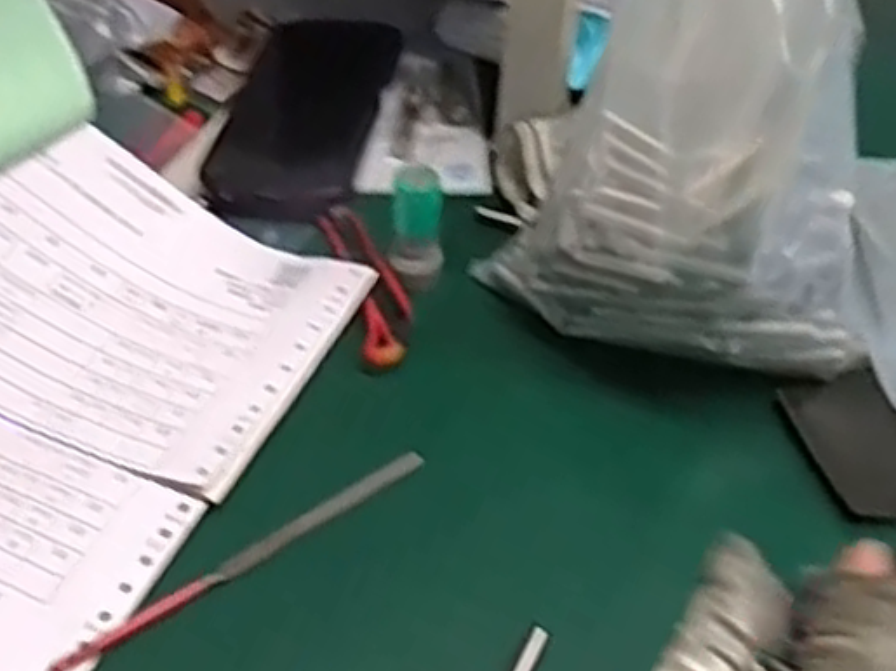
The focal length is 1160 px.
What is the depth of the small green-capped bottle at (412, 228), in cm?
52.8
